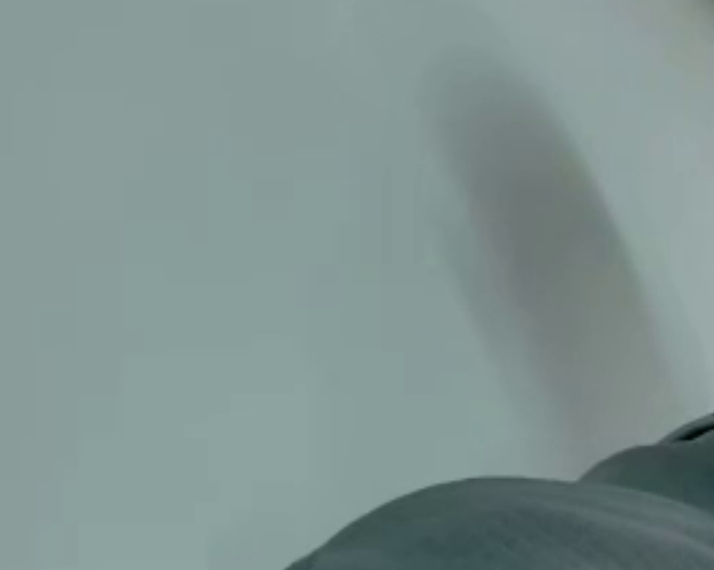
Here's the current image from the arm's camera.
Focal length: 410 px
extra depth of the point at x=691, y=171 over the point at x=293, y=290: 37 cm
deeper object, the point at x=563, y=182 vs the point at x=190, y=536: the point at x=563, y=182
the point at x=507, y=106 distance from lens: 53 cm
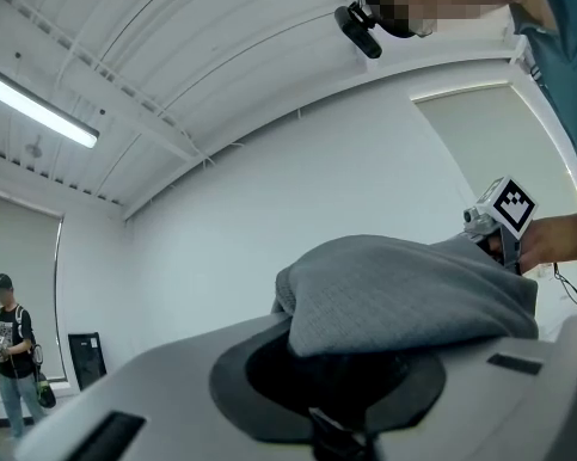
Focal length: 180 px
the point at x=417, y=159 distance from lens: 99 cm
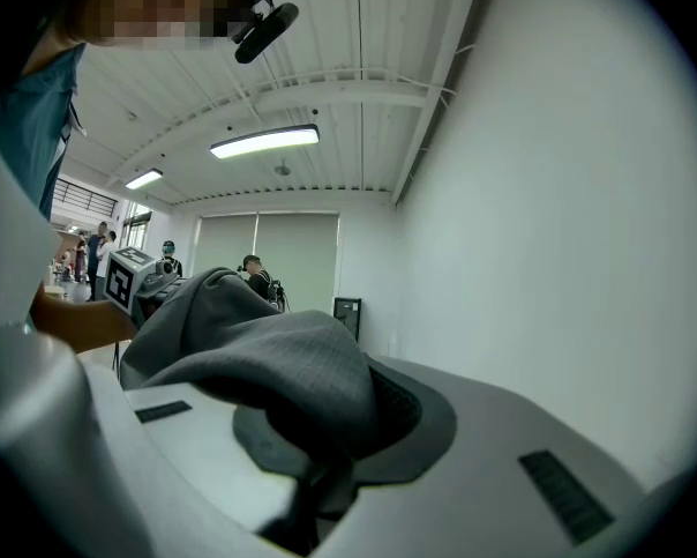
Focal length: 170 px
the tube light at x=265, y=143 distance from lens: 129 cm
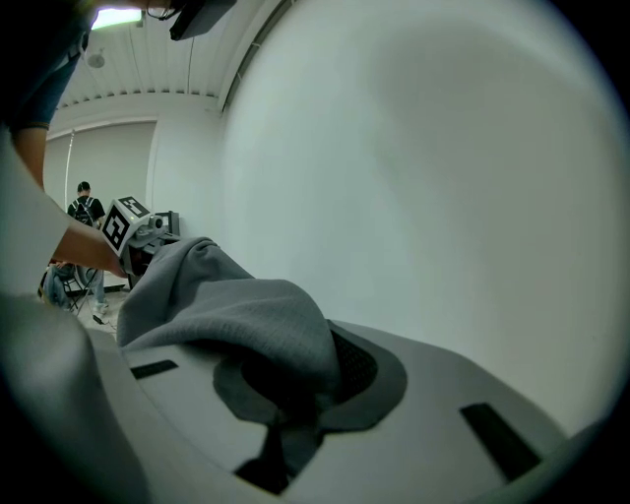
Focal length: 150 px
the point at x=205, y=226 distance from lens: 192 cm
